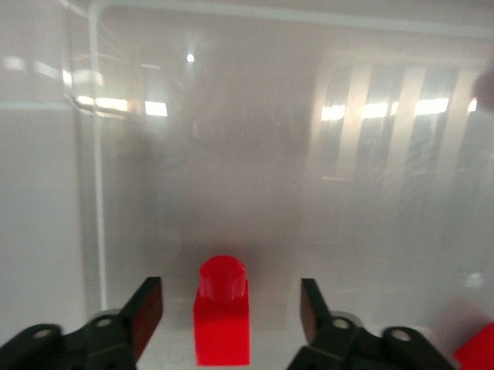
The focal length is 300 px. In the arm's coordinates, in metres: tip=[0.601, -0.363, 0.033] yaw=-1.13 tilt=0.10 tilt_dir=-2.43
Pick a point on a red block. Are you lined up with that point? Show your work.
Red block: pixel (223, 324)
Where the gripper would land: (230, 301)
Gap right in the image ≈ -0.004 m
Gap up in the image ≈ -0.009 m
Image right, in the arm's axes = (cos(yaw), sin(yaw)) = (cos(-1.13), sin(-1.13)) = (0.427, -0.904)
Image up, in the arm's axes = (-sin(yaw), cos(yaw)) = (0.904, 0.427)
Move = gap right · image right + gap up · image up = -0.004 · (0.427, -0.904) + (-0.009) · (0.904, 0.427) = (-0.010, 0.000) m
New position = tip + move = (0.601, -0.363) + (-0.010, 0.000) = (0.591, -0.363) m
Distance to move = √((-0.010)² + 0.000²) = 0.010 m
Lined up (within 0.02 m)? 0.010 < 0.02, so yes
